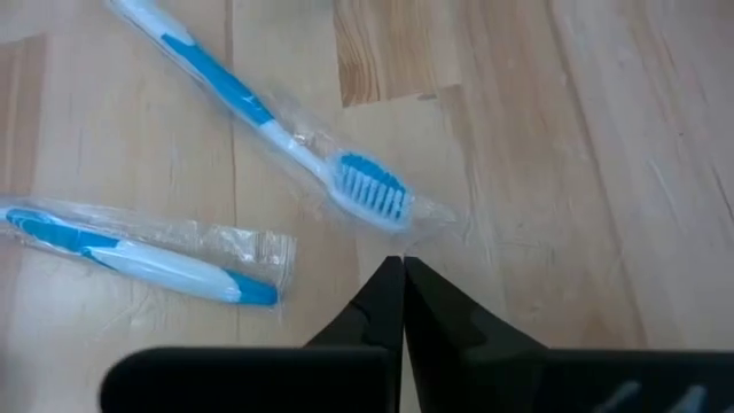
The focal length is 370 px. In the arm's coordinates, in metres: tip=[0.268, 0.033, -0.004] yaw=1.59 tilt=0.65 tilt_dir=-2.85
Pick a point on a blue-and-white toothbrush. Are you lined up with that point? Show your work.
Blue-and-white toothbrush: pixel (172, 270)
Going straight down, the gripper lands at: (406, 273)
Offset right in the picture ≈ -0.079 m
Offset up in the picture ≈ 0.002 m
Picture right, in the arm's axes = (cos(yaw), sin(yaw)) = (cos(1.59), sin(1.59)) = (-0.019, 1.000)
Picture up, in the arm's axes = (-sin(yaw), cos(yaw)) = (-1.000, -0.019)
Move = offset right × picture right + offset up × picture up = -0.079 × (-0.019, 1.000) + 0.002 × (-1.000, -0.019) = (0.000, -0.079) m
Target = tip + move = (0.268, 0.033) + (0.000, -0.079) = (0.268, -0.046) m
Length of the move = √(0.000² + (-0.079)²) = 0.079 m
Lined up (within 0.02 m)? 0.079 ≥ 0.02, so no
